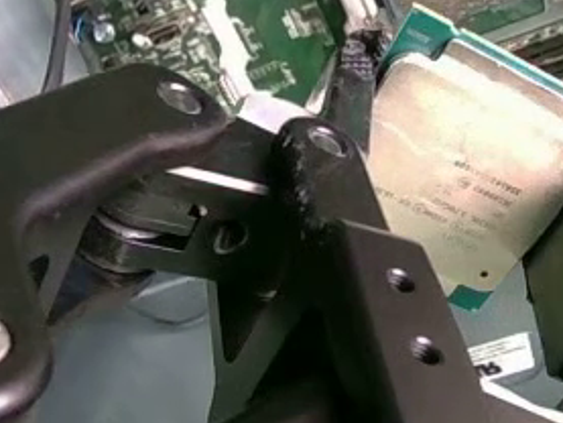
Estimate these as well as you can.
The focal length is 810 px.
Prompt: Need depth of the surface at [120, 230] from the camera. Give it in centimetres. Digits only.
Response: 10.7

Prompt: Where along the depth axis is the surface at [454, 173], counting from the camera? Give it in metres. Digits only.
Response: 0.144

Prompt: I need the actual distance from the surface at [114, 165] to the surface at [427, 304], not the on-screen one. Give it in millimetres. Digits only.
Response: 38

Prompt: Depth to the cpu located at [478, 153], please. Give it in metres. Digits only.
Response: 0.142

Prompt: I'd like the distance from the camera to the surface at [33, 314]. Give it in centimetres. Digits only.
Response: 7.1

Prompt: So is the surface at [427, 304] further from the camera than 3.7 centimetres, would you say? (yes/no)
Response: Yes

